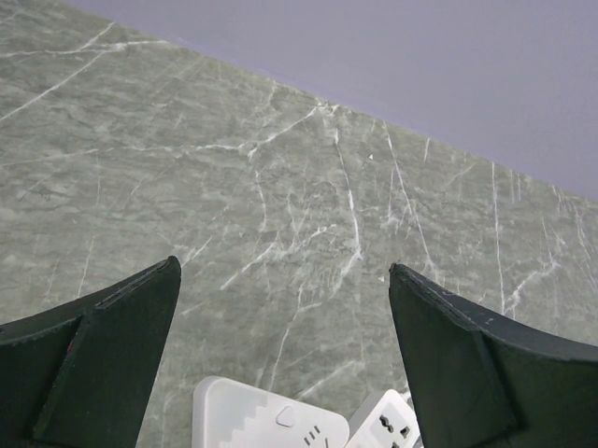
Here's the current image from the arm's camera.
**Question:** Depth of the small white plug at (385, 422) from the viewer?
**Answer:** Roughly 33 centimetres.

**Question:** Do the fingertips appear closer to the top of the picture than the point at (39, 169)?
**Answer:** No.

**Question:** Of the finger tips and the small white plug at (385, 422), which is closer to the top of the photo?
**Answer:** The finger tips.

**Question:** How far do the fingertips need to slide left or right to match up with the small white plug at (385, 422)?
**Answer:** Right 9 centimetres.

